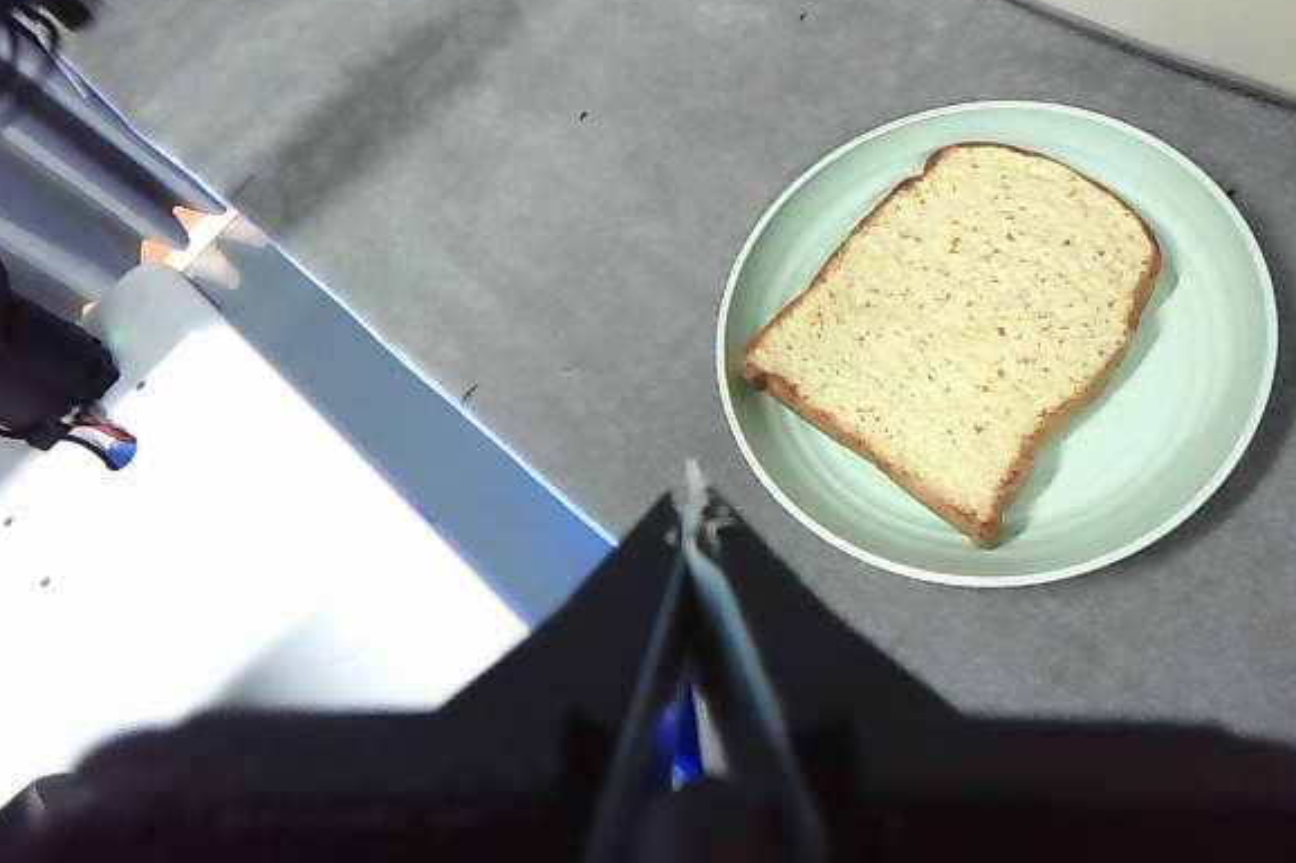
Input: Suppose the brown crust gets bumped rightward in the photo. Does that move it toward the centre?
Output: no
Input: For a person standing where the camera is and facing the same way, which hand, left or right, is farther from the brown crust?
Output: left
